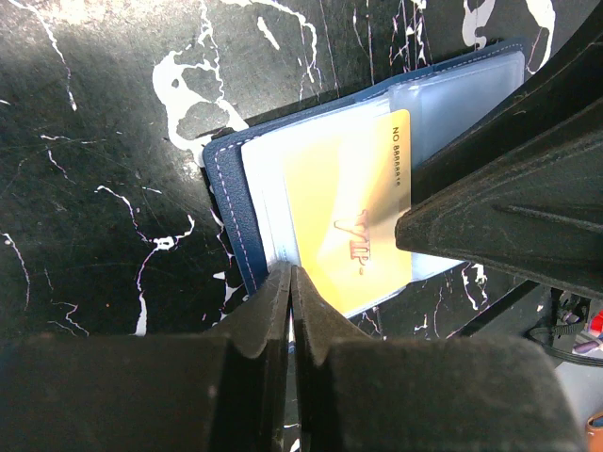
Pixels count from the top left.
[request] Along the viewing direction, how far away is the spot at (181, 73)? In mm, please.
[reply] 112 mm
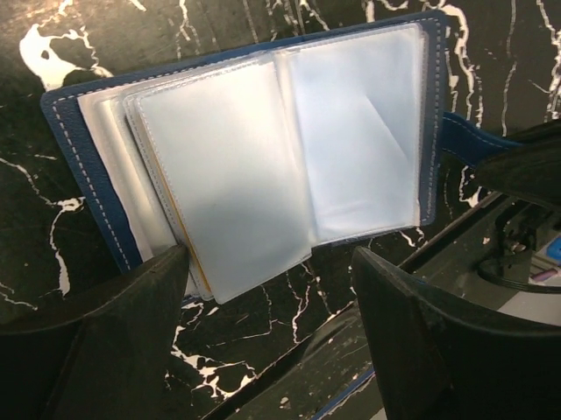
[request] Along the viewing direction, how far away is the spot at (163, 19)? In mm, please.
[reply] 124 mm
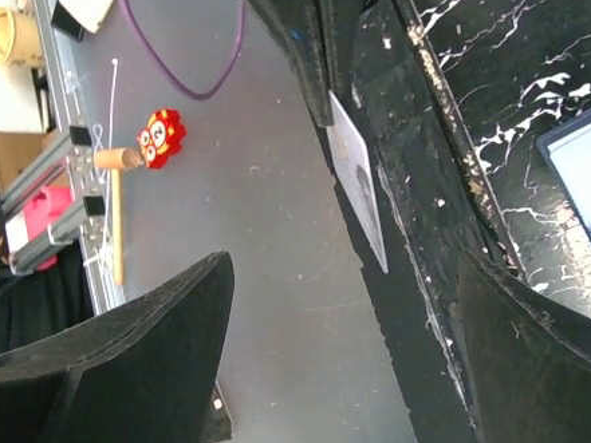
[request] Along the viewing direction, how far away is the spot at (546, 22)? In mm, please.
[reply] 357 mm
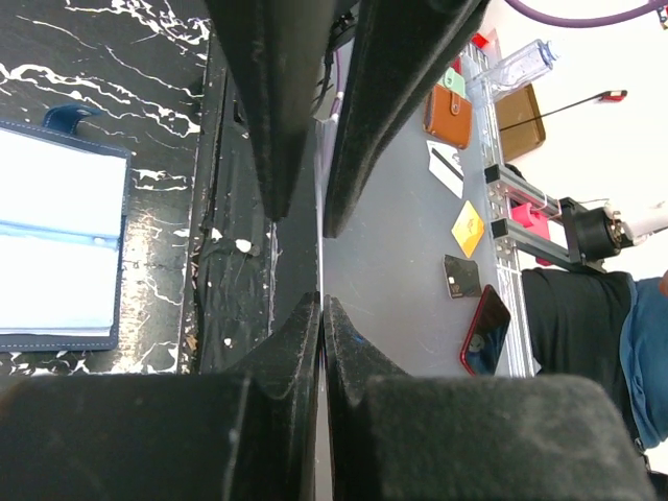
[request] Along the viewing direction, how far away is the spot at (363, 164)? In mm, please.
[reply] 98 mm
